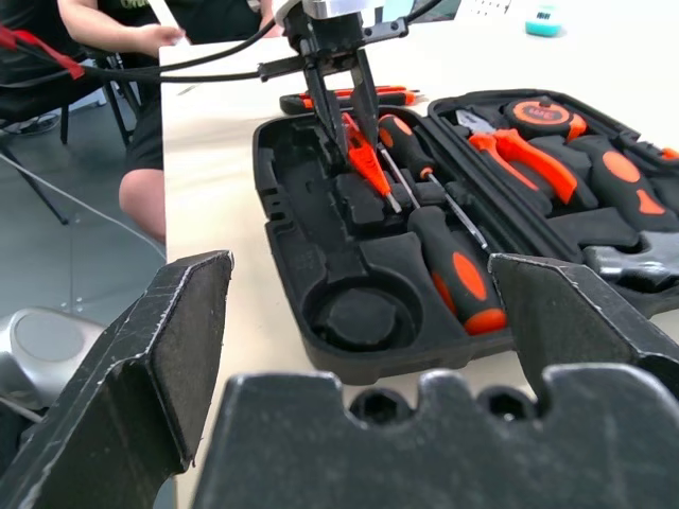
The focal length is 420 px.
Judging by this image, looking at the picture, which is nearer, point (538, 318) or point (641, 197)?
point (538, 318)

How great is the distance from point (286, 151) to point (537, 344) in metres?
0.29

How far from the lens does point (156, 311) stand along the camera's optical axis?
66mm

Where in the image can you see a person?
(139, 44)

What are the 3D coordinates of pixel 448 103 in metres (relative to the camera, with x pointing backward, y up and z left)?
(-0.377, 0.133, -0.102)

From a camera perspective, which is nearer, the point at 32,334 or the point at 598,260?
the point at 598,260

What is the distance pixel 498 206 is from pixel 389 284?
0.09 meters

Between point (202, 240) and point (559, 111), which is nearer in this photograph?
point (202, 240)

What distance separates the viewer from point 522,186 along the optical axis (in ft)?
0.90

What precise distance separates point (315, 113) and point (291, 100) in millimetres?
105

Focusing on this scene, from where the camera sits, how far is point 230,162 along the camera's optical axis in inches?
13.93

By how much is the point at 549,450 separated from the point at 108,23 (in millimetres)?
1178

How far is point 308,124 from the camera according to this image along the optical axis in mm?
349

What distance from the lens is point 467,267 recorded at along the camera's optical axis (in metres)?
0.22

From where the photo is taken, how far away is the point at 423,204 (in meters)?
0.27

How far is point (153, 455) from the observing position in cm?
6.4

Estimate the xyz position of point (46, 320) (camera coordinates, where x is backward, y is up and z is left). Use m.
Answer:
(-0.360, -0.061, 0.251)

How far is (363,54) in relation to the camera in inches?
11.88
